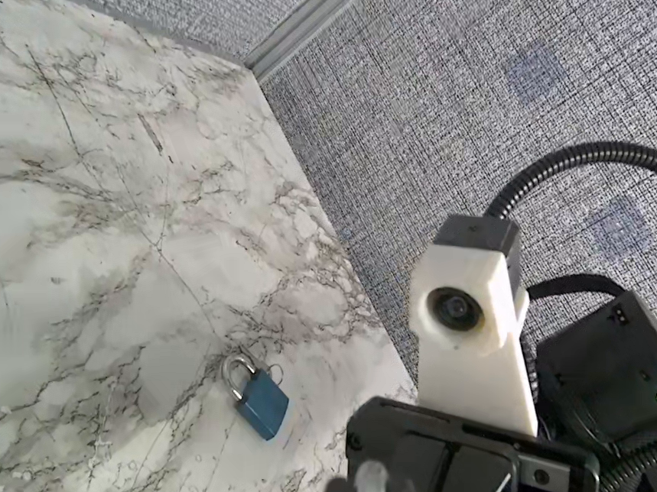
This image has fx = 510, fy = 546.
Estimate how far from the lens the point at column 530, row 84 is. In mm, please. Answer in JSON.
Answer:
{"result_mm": 692}
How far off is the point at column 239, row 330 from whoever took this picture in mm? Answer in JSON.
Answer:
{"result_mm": 491}
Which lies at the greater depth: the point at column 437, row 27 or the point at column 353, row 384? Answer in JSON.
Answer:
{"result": "point at column 437, row 27"}
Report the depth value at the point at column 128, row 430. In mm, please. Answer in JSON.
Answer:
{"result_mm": 356}
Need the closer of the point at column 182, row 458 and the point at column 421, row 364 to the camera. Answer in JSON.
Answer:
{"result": "point at column 421, row 364"}
